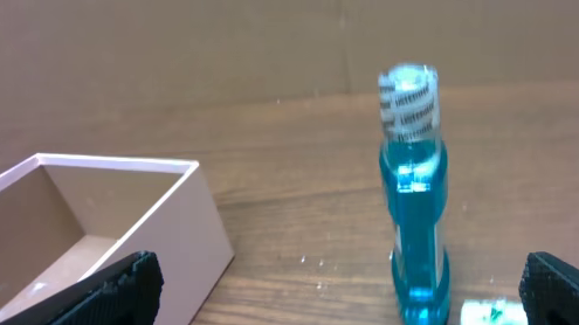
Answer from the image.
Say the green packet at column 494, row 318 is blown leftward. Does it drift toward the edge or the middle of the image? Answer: the middle
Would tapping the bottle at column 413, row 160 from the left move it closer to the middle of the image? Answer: no
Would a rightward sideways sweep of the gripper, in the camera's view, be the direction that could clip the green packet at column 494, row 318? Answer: yes
